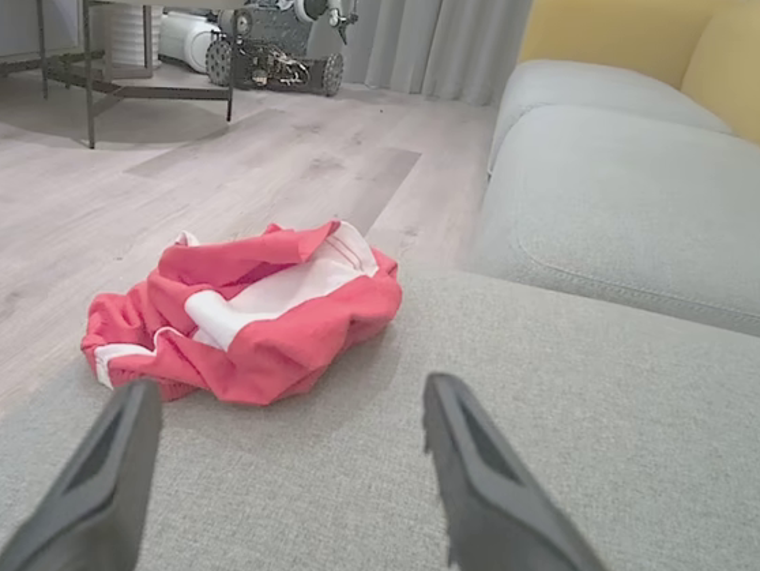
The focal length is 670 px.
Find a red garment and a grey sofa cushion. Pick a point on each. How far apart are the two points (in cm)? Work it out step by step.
Red garment: at (248, 308), depth ≈ 35.7 cm
Grey sofa cushion: at (647, 217), depth ≈ 78.2 cm
Difference across the image ≈ 46.6 cm
Depth difference = 78.2 - 35.7 = 42.5 cm
Distance = sqrt(difference across the image^2 + depth difference^2) = sqrt(46.6^2 + 42.5^2) = 63.1 cm
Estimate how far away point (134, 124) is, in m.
2.341
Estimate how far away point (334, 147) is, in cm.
240.6
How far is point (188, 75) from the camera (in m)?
3.349
